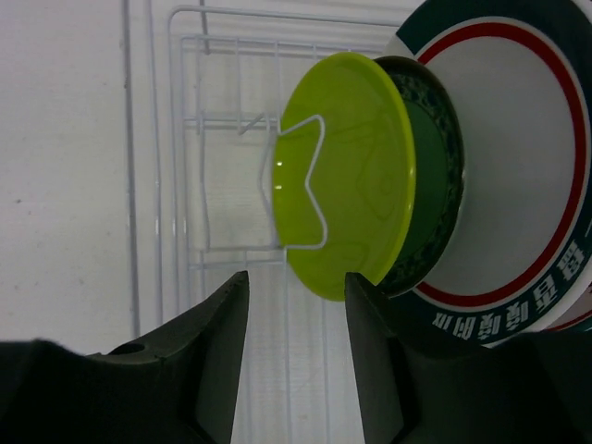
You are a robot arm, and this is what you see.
[request] How much farther than the spot at pixel 462,314 is the spot at pixel 22,81 from the camera?
1: 2.5in 2: 1.7in
[reply] 1: 2.5in
[request] Work out which of the dark green plate near 436,176 and the spot at pixel 92,343 is closer to the camera.
1: the spot at pixel 92,343 2: the dark green plate near 436,176
[reply] 2: the dark green plate near 436,176
[request] Need the farther of the spot at pixel 195,334 and the white plate near 513,139 from the camera.
1: the spot at pixel 195,334 2: the white plate near 513,139
[reply] 2: the white plate near 513,139
[request] How far does the spot at pixel 12,154 lie from the point of view of this shot?
1: 10.3in 2: 6.1in
[reply] 1: 10.3in
[request] What depth would a depth sensor at the camera report for the spot at pixel 302,296?
1: 11.9in 2: 56.0in 3: 25.8in
[reply] 1: 11.9in
[request] At what distance from the camera does the spot at pixel 431,340 appear?
1: 6.5in 2: 3.1in
[reply] 2: 3.1in
[request] Between the spot at pixel 431,340 and the dark green plate near 436,176, how far is it?
1: 9.6in 2: 5.3in
[reply] 2: 5.3in
